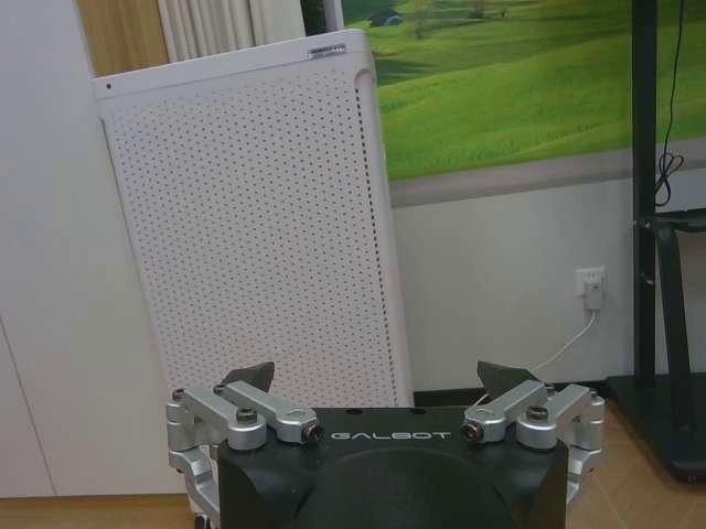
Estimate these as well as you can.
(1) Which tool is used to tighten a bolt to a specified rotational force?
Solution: A torque wrench.
(2) Depth estimate for point (142, 75), please. No need to be exact.
Solution: Depth: 32 in.
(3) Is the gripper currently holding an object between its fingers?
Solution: No, it is empty.
(4) From where this photo was taken, how far away is point (547, 441)? No need to be exact.
Solution: The camera is 6 in from point (547, 441).
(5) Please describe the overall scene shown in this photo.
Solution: The photo shows an indoor space with a tilted white perforated panel standing in front of a pale wall and a large picture of a green grassy landscape. A black metal stand is on the right, near a wall outlet with a white cord. A black and silver robotic gripper is visible at the bottom, above a brown floor.
(6) Which has more distance from the camera: point (519, 173) or the point at (253, 219)?
Solution: Point (519, 173), by depth.
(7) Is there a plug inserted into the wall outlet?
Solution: Yes, there is.
